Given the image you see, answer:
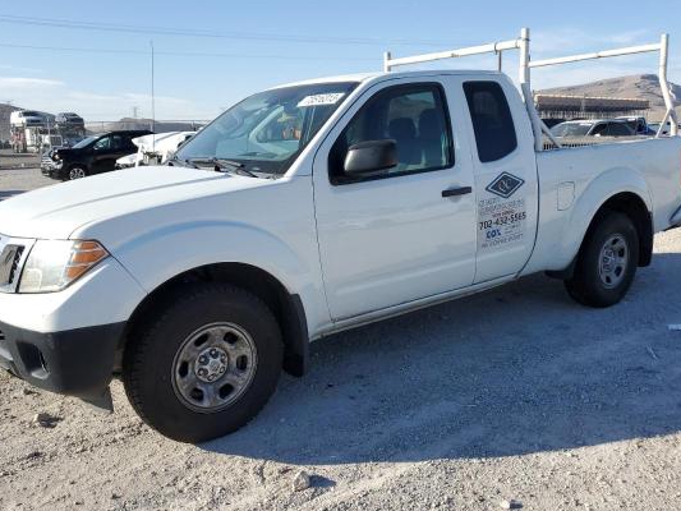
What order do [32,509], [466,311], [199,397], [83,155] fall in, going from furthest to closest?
[83,155], [466,311], [199,397], [32,509]

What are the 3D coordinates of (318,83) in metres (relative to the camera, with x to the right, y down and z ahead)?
(-0.15, -1.14, 4.38)

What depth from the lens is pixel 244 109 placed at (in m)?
4.68

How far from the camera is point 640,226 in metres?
5.83

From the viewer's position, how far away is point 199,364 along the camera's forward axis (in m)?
3.35

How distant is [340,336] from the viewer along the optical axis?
199 inches

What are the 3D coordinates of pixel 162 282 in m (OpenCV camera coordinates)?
(-0.86, 0.13, 3.14)

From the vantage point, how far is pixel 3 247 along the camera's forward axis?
3.24m

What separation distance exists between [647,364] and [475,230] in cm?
143

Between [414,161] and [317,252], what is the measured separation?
0.95 metres

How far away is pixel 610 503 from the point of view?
288 centimetres

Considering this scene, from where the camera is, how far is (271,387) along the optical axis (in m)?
3.61

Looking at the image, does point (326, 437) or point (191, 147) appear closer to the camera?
point (326, 437)

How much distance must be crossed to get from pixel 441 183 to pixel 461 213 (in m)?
0.26

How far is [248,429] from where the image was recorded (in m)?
3.58

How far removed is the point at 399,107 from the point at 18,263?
2413 millimetres

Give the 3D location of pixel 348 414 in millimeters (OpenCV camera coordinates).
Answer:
(43, 910, 3749)

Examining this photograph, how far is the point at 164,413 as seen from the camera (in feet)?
10.6

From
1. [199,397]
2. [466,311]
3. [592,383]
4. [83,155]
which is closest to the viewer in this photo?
[199,397]

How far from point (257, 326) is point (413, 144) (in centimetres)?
158

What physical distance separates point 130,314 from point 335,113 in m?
1.69

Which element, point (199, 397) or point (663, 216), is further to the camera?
point (663, 216)

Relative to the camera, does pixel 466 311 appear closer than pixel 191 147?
No
